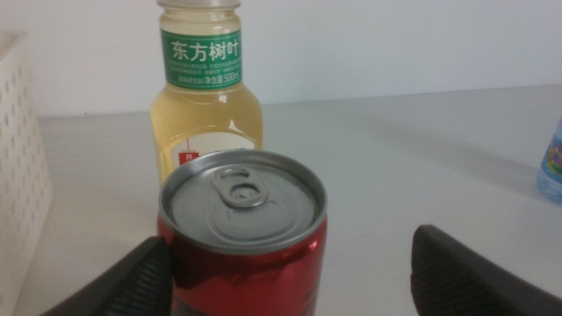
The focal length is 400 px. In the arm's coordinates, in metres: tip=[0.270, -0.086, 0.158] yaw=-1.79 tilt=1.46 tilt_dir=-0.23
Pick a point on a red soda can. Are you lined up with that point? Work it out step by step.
Red soda can: pixel (242, 223)
Spot straight below the gripper: (297, 255)
Offset right in the image ≈ -0.018 m
Offset up in the image ≈ 0.006 m
Image right, in the arm's axes = (cos(yaw), sin(yaw)) = (cos(-1.79), sin(-1.79)) = (-0.217, -0.976)
Image up, in the arm's axes = (-sin(yaw), cos(yaw)) = (0.976, -0.217)
Move = offset right * image right + offset up * image up = -0.018 * (-0.217, -0.976) + 0.006 * (0.976, -0.217) = (0.010, 0.016) m
New position = tip + move = (0.270, -0.086) + (0.010, 0.016) = (0.280, -0.070) m
Length of the move = sqrt(0.010^2 + 0.016^2) = 0.019 m
Lined up (within 0.02 m)? 0.019 < 0.02, so yes
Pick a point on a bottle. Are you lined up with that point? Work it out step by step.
Bottle: pixel (205, 109)
Spot straight below the gripper: (297, 255)
Offset right in the image ≈ -0.042 m
Offset up in the image ≈ 0.097 m
Image right, in the arm's axes = (cos(yaw), sin(yaw)) = (cos(-1.79), sin(-1.79)) = (-0.217, -0.976)
Image up, in the arm's axes = (-sin(yaw), cos(yaw)) = (0.976, -0.217)
Move = offset right * image right + offset up * image up = -0.042 * (-0.217, -0.976) + 0.097 * (0.976, -0.217) = (0.104, 0.020) m
New position = tip + move = (0.270, -0.086) + (0.104, 0.020) = (0.374, -0.066) m
Length of the move = sqrt(0.104^2 + 0.020^2) = 0.106 m
Lined up (within 0.02 m)? 0.106 >= 0.02, so no
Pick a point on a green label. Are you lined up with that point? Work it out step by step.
Green label: pixel (202, 57)
Spot straight below the gripper: (297, 255)
Offset right in the image ≈ -0.044 m
Offset up in the image ≈ 0.100 m
Image right, in the arm's axes = (cos(yaw), sin(yaw)) = (cos(-1.79), sin(-1.79)) = (-0.217, -0.976)
Image up, in the arm's axes = (-sin(yaw), cos(yaw)) = (0.976, -0.217)
Move = offset right * image right + offset up * image up = -0.044 * (-0.217, -0.976) + 0.100 * (0.976, -0.217) = (0.107, 0.021) m
New position = tip + move = (0.270, -0.086) + (0.107, 0.021) = (0.377, -0.065) m
Length of the move = sqrt(0.107^2 + 0.021^2) = 0.109 m
Lined up (within 0.02 m)? 0.109 >= 0.02, so no
